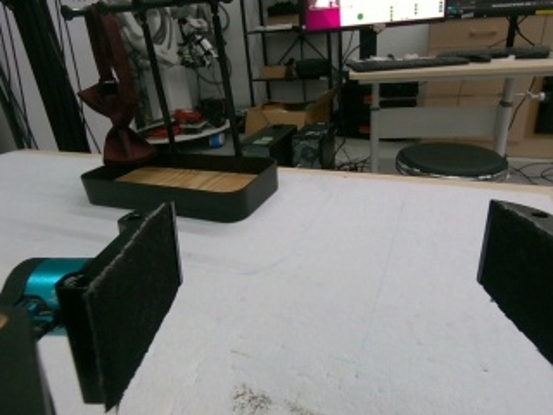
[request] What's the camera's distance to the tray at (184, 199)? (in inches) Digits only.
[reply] 13.7
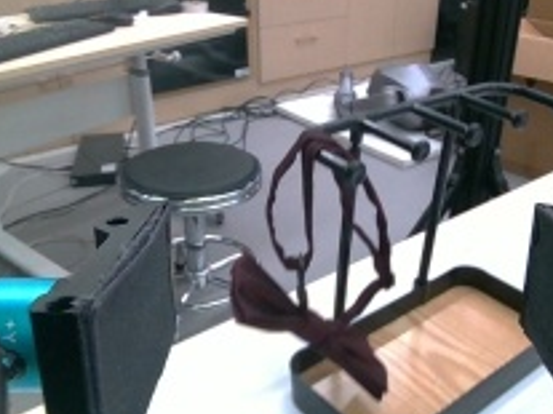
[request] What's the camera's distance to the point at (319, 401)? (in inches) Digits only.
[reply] 14.3
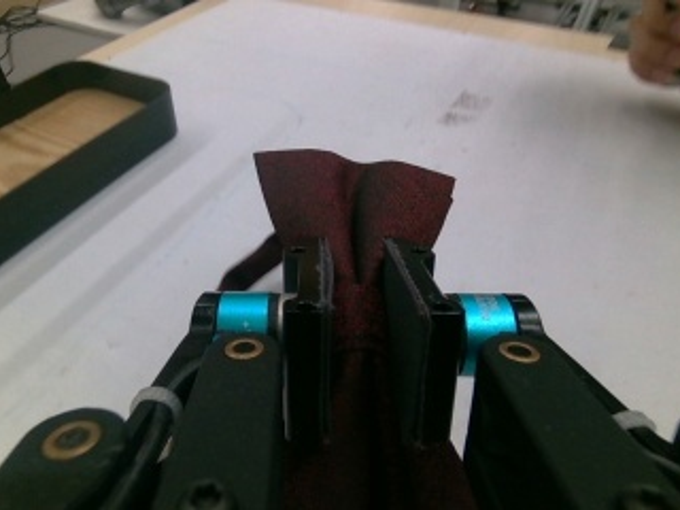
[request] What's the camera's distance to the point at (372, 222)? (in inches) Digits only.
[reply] 4.9
